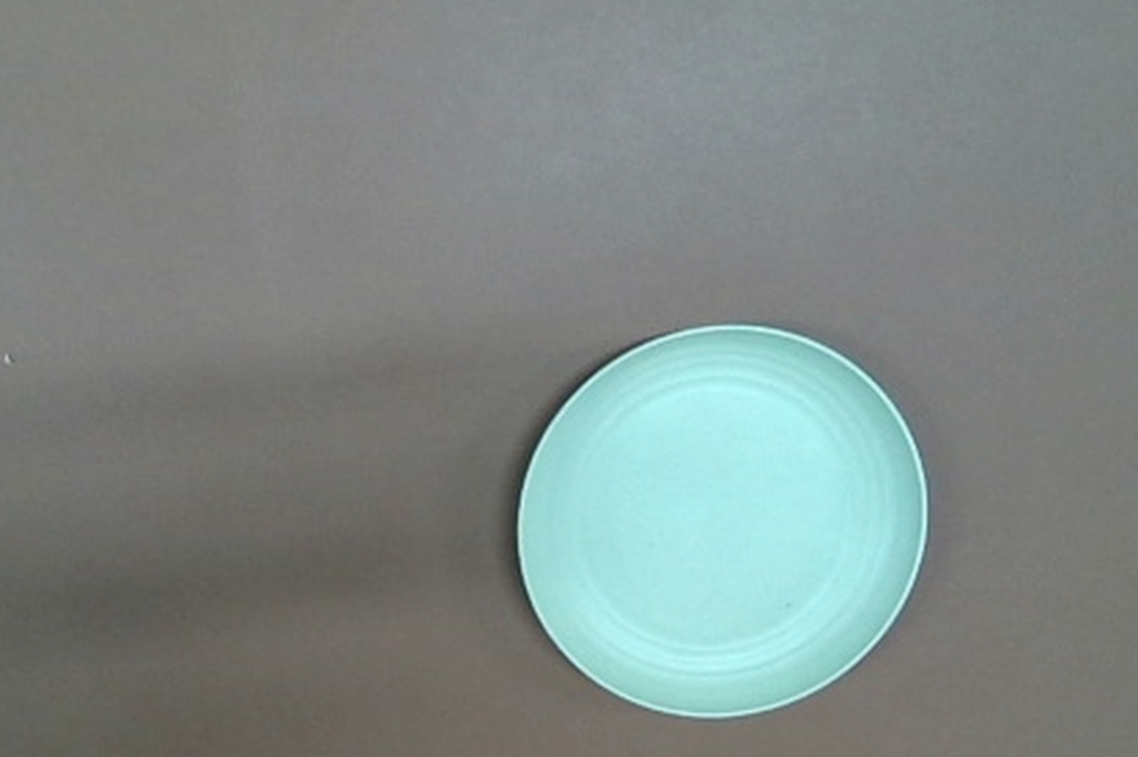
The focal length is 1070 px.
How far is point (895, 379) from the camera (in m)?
0.580
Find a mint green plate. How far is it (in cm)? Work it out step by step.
Position in the image: (722, 506)
Edge pixels: (519, 522), (925, 522)
Size in pixels = 925 - 519 = 406 px
Physical size ≈ 22.4 cm
Distance from the camera = focal length * physical size / size in pixels = 1070 * 22.4 / 406 = 59.0 cm
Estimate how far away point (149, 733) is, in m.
0.643
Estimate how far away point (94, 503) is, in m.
0.606
